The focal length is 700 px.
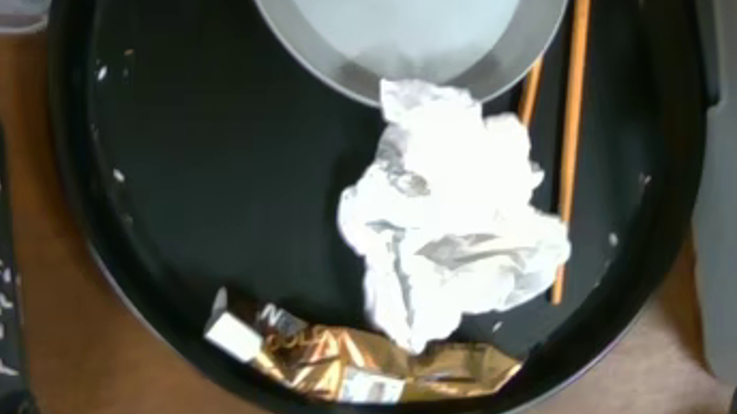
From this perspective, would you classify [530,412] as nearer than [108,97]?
No

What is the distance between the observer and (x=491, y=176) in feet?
1.16

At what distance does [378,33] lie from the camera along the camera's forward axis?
1.234 ft

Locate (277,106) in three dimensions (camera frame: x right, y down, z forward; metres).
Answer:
(-0.047, -0.053, 0.363)

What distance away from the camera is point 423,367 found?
351 millimetres

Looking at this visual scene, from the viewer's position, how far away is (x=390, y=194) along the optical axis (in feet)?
1.18

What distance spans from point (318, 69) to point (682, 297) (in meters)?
0.27

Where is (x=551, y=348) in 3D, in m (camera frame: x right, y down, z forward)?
(0.105, 0.081, 0.398)

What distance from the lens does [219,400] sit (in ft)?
1.16

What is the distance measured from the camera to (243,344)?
1.066 feet

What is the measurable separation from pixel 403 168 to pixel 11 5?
19.4 cm

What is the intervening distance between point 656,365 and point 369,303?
19.8 cm

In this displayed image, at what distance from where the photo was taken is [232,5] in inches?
14.09

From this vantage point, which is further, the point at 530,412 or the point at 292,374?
the point at 530,412

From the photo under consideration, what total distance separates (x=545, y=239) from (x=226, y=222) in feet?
0.54

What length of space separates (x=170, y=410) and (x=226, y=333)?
5.9cm

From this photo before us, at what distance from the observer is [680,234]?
1.338 ft

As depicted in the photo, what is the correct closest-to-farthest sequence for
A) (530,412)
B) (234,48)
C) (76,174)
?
(76,174), (234,48), (530,412)

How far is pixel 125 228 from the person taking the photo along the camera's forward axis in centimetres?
34.0

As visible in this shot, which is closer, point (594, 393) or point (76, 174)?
point (76, 174)

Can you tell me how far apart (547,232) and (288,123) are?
0.485ft

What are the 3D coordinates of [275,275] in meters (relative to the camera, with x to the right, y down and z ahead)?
(-0.047, 0.035, 0.361)

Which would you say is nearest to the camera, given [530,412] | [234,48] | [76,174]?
[76,174]
